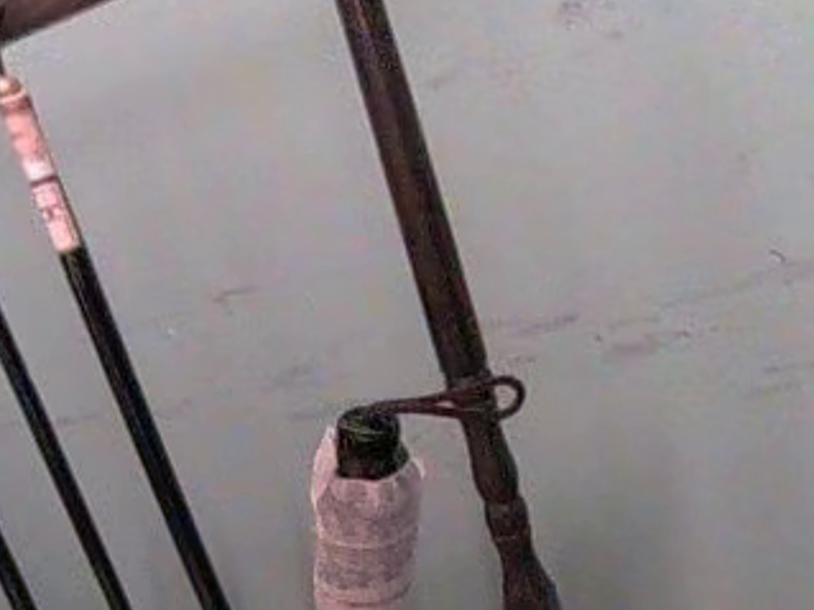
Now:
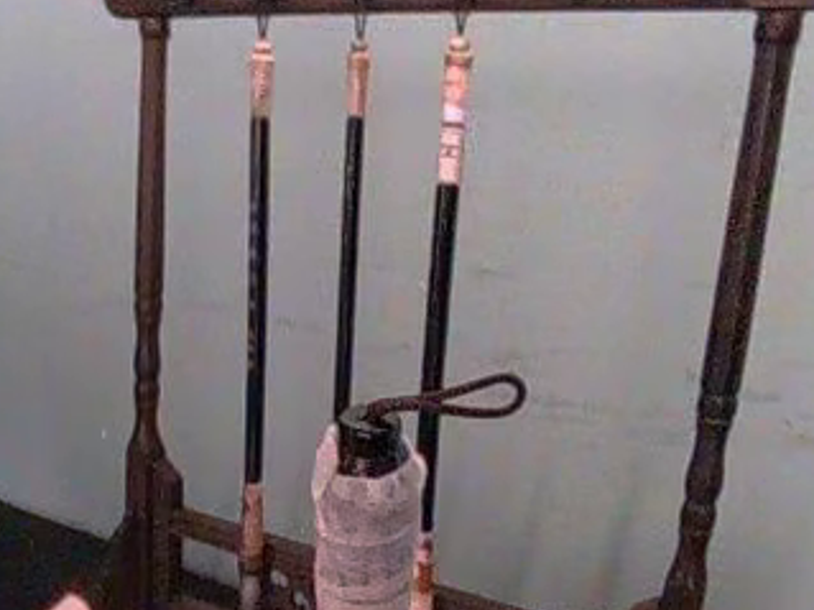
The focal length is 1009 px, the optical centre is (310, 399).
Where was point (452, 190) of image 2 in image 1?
[80, 254]
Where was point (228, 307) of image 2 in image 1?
[1, 427]
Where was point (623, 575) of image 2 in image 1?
hidden
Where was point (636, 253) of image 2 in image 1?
[367, 217]
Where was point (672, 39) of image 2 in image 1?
out of view
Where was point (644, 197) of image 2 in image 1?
[347, 154]
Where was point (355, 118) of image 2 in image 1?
out of view
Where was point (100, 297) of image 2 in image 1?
out of view
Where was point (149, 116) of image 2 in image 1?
out of view
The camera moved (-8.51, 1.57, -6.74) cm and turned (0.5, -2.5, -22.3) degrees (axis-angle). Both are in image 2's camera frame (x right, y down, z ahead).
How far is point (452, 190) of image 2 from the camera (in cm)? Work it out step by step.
Match in image 1: (80, 254)
Lens distortion: small
Corrected for the turn = (80, 254) rotated by (-0.5, 2.5, 22.3) degrees = (195, 197)
Shift in x = 195 - 452 = -257 px
Pixels from centre = 195 - 310 = -115 px
Depth = (focal length * move right - pixels from centre * move ahead) / shift = (1009 * (-8.51) - (-115) * (-6.74)) / (-257) = (-8586.59 - 775.1) / (-257) = -9361.69 / (-257) = 36.4 cm
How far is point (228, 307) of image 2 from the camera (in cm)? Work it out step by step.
Match in image 1: (1, 427)
Lens distortion: small
Corrected for the turn = (1, 427) rotated by (-0.5, 2.5, 22.3) degrees = (58, 326)
Shift in x = 58 - 228 = -170 px
Pixels from centre = 58 - 310 = -252 px
Depth = (focal length * move right - pixels from centre * move ahead) / shift = (1009 * (-8.51) - (-252) * (-6.74)) / (-170) = (-8586.59 - 1698.48) / (-170) = -10285.07 / (-170) = 60.5 cm
